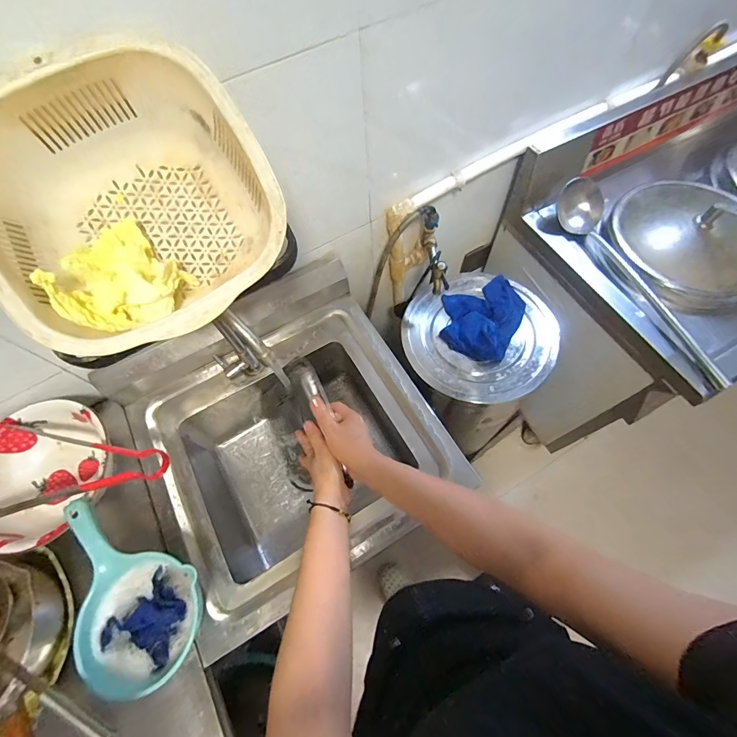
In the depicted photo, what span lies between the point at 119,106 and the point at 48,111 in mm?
61

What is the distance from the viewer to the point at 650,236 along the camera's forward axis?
2.542 feet

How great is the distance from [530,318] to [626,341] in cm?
18.5

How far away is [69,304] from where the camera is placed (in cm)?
34.8

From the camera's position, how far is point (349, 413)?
515mm

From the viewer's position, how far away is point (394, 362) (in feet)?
2.284

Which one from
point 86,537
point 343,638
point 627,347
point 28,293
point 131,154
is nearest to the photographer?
point 28,293

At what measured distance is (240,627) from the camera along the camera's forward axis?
53.5 cm

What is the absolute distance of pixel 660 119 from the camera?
31.01 inches

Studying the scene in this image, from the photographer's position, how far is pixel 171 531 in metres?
0.594

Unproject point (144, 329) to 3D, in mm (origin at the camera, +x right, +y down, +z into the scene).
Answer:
(-195, -34, 318)

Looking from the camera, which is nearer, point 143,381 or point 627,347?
point 143,381

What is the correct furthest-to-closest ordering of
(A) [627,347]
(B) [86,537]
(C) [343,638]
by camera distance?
(A) [627,347], (B) [86,537], (C) [343,638]

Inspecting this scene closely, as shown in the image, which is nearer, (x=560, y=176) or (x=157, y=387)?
(x=157, y=387)

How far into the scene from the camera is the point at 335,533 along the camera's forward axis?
0.423 metres

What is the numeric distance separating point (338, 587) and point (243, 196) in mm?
436

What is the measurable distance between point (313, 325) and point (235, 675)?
0.844 meters

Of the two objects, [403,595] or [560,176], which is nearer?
[403,595]

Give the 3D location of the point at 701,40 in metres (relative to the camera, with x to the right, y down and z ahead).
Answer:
(0.659, -0.647, 0.723)

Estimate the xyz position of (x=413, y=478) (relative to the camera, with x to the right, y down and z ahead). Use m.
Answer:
(0.053, 0.130, 0.431)

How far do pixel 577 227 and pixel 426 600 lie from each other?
796 millimetres

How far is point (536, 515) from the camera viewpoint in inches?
50.80

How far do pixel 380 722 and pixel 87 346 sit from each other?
0.491m
